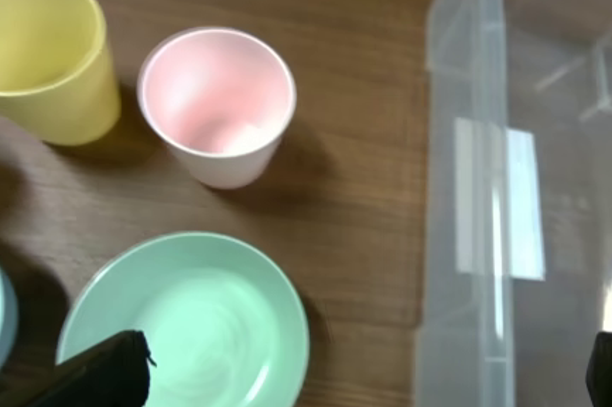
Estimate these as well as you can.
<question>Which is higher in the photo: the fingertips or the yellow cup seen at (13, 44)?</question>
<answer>the yellow cup seen at (13, 44)</answer>
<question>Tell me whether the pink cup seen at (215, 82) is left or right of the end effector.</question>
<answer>left</answer>
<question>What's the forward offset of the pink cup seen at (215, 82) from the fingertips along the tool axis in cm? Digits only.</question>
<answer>21.3</answer>
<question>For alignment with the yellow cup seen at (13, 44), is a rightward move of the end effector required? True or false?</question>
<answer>false</answer>
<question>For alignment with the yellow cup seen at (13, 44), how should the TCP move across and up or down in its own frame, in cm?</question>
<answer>left 20.5, then up 3.4</answer>
